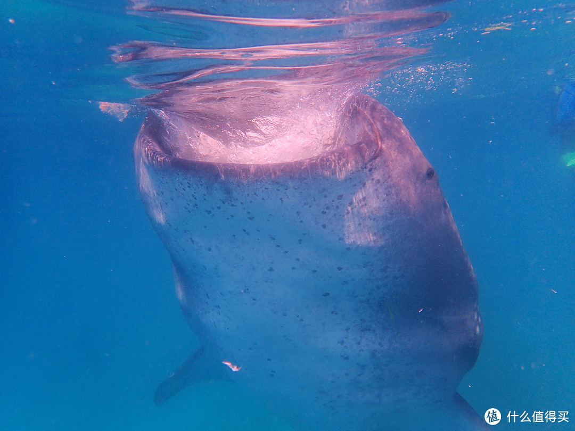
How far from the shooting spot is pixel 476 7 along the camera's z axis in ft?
21.5

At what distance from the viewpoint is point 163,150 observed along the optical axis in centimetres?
216

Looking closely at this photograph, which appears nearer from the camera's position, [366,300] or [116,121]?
[366,300]

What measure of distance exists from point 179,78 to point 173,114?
12.9 ft

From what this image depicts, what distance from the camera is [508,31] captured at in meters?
8.91

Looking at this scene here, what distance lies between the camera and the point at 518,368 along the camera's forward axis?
14734 millimetres

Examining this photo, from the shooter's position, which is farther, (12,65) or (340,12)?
(12,65)

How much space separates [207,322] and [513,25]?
418 inches

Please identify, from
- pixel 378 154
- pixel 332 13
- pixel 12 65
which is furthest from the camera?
pixel 12 65

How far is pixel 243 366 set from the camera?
2.88 m

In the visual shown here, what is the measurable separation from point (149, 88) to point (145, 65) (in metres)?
1.40

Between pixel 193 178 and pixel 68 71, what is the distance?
806cm

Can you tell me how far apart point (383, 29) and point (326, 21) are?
5.28 feet

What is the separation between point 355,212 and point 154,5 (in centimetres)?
413

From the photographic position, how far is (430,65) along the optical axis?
1110 centimetres

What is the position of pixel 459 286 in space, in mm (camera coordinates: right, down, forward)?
(1209, 495, 2250)

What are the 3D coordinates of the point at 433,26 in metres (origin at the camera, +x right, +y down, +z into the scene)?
(3.12, -4.04, 6.87)

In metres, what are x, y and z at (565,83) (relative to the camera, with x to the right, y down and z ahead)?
(16.03, -7.62, 18.47)

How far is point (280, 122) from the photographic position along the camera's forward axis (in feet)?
10.6

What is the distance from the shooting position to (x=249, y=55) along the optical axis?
5.56 metres

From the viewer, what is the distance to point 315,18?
4723 millimetres

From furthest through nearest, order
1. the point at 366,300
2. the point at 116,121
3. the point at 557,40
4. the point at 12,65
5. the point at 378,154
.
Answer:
the point at 116,121
the point at 557,40
the point at 12,65
the point at 366,300
the point at 378,154

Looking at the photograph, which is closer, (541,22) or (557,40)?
(541,22)
